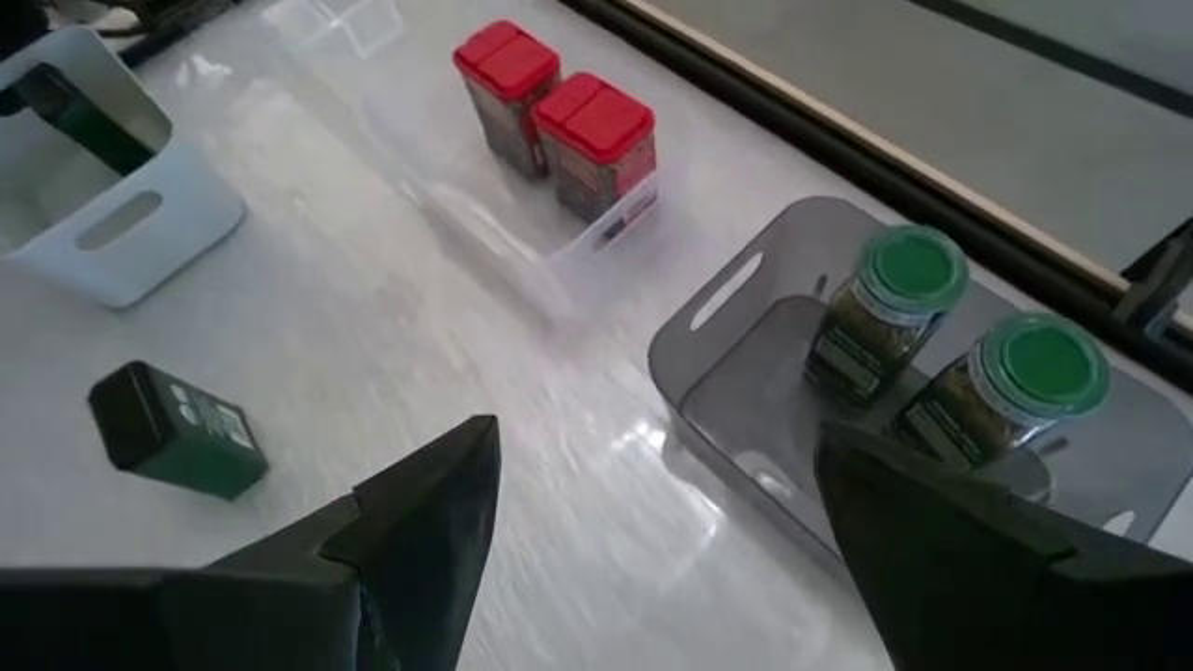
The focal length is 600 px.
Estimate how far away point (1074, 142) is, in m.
1.320
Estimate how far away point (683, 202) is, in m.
0.420
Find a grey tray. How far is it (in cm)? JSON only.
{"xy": [1108, 466], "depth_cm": 30.9}
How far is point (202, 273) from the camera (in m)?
0.451
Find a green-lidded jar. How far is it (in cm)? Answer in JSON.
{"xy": [901, 291], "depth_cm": 24.8}
